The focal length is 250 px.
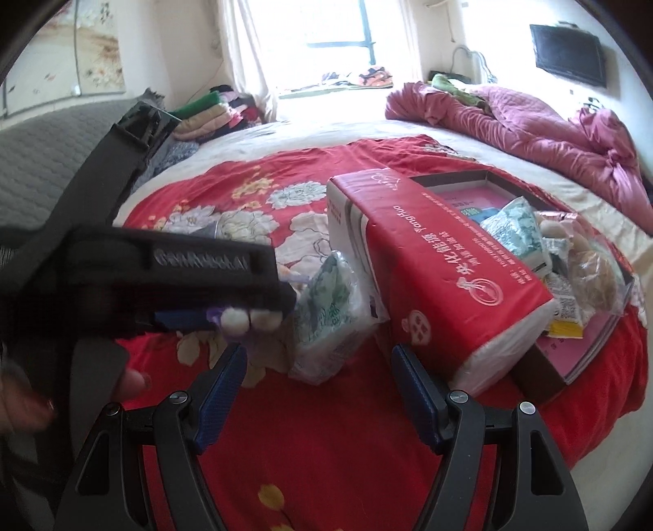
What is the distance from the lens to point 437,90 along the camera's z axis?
753mm

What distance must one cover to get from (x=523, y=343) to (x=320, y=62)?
3.838 meters

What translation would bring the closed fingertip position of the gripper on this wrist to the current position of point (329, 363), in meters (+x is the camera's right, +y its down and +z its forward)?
(0.003, 0.013, 0.014)

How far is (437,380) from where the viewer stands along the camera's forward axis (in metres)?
0.085

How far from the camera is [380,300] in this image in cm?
13.1

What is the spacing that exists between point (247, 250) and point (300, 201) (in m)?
0.300

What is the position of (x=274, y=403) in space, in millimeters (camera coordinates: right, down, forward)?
(-32, 82, 151)

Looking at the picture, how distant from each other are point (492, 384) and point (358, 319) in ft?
0.347

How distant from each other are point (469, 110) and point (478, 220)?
771 millimetres

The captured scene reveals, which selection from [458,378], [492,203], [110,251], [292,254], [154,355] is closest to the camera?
[110,251]

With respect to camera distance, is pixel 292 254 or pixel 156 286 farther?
pixel 292 254

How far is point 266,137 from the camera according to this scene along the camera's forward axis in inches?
40.88

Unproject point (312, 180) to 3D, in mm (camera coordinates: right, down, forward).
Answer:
(-17, -186, 449)

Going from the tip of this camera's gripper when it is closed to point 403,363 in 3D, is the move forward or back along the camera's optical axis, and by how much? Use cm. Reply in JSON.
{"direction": "back", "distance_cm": 3.1}

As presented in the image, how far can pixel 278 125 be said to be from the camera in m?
1.325

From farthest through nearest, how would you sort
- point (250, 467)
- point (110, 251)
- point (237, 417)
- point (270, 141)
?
point (270, 141) → point (237, 417) → point (250, 467) → point (110, 251)

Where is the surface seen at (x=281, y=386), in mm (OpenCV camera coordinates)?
(-28, 73, 160)

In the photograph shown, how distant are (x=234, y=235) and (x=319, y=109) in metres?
2.752

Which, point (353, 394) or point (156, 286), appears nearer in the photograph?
point (156, 286)

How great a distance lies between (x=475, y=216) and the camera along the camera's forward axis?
0.903ft

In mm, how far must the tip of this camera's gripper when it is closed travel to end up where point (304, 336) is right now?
24

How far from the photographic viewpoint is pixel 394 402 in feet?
0.454

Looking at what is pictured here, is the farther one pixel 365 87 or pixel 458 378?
pixel 365 87

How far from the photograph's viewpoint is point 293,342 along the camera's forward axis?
0.520 ft

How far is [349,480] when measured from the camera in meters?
0.106

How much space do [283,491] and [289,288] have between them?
0.129 metres

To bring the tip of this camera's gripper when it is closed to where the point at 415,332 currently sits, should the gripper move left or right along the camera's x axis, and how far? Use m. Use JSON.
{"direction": "right", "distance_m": 0.041}
